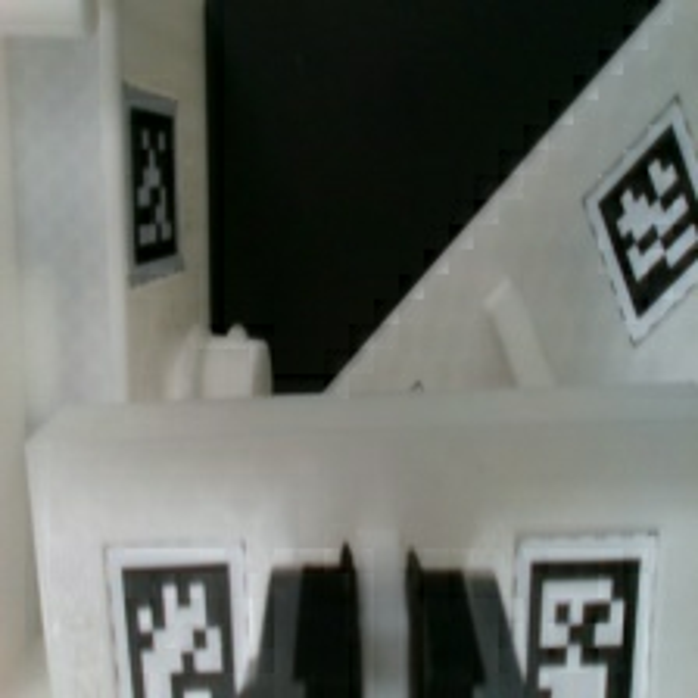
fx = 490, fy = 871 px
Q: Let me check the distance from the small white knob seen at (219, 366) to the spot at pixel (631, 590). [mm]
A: 87
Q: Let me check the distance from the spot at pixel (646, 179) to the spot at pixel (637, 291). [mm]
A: 16
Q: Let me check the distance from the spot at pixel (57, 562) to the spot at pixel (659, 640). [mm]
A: 97
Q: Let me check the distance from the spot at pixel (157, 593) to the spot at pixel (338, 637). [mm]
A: 33
